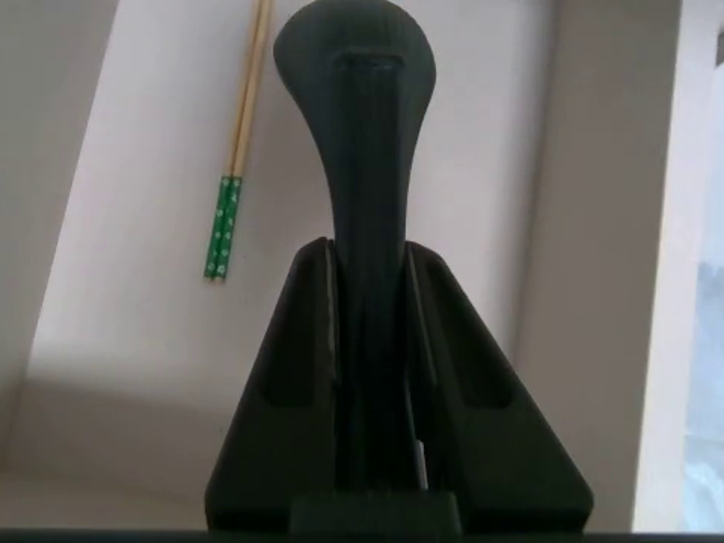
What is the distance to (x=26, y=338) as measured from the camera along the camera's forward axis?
32.5cm

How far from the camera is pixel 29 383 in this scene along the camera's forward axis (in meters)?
0.335

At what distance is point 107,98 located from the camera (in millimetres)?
354

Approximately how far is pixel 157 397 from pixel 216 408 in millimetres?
43

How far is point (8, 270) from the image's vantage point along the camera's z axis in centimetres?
29.2

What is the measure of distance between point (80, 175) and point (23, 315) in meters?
0.108

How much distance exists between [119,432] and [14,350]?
0.298 ft

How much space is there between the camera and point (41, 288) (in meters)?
0.332

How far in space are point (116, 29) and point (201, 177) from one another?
130 millimetres

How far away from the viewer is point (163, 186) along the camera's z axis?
1.171 ft

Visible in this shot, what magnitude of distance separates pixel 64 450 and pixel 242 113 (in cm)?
27.9

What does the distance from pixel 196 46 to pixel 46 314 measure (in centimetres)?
22.9

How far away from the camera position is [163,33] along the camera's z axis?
361mm

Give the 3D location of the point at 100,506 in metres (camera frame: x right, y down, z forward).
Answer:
(-0.168, 0.151, 0.303)

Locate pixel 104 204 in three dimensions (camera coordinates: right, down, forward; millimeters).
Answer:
(-190, -50, 349)

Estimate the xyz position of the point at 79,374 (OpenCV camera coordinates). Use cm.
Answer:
(-20.4, 7.5, 33.9)

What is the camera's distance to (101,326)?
0.344 m

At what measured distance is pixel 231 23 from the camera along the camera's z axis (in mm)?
368
